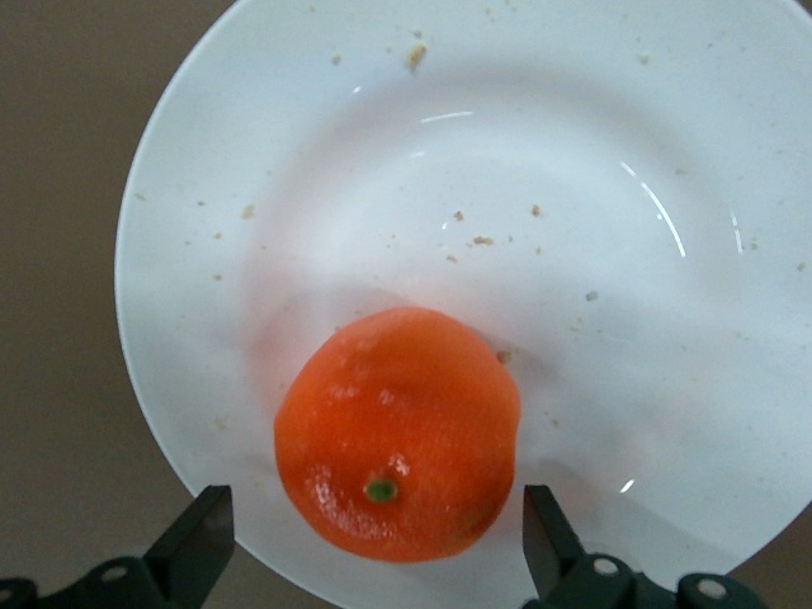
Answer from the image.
**What's the distance to the round white shallow plate from the camera position?**
Approx. 15.3 cm.

**For a two-finger grasp, how wide is the small round bright orange-red orange?**
Approx. 6.9 cm.

**Work out how far the small round bright orange-red orange is from the camera's viewpoint.**
Approx. 12.6 cm.

